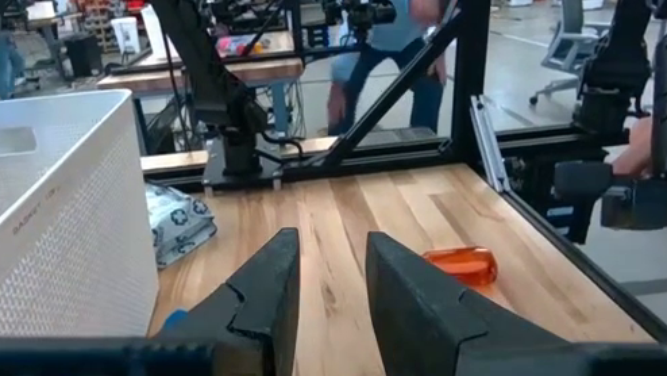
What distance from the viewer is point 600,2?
457.6cm

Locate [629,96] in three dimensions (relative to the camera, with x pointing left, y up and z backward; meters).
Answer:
(-0.480, 0.149, -0.743)

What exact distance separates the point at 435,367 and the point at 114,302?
13.03 inches

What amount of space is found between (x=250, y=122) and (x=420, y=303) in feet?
2.018

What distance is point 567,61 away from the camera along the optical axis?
3.806m

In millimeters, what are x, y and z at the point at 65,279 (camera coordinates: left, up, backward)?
(160, -54, -248)

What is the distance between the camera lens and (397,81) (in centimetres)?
69.6

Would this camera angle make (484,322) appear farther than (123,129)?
No

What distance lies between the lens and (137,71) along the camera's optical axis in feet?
5.769

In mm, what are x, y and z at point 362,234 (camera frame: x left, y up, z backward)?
(-36, -60, -573)

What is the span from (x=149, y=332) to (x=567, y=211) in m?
0.723

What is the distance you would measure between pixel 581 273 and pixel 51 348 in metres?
0.534

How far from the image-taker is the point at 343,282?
489mm

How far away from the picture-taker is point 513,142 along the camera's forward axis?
77.2 cm

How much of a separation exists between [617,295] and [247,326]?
490 millimetres

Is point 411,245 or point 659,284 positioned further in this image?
point 659,284

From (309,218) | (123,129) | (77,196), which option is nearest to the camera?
(77,196)

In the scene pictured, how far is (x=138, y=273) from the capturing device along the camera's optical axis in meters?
0.400

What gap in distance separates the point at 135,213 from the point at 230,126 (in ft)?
0.879

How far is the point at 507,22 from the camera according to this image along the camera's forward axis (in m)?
4.989

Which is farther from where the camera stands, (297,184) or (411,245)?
(297,184)

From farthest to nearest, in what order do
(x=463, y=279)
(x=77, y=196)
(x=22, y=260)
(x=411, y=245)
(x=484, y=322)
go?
(x=411, y=245) → (x=463, y=279) → (x=77, y=196) → (x=22, y=260) → (x=484, y=322)

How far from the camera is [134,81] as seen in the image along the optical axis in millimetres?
1625
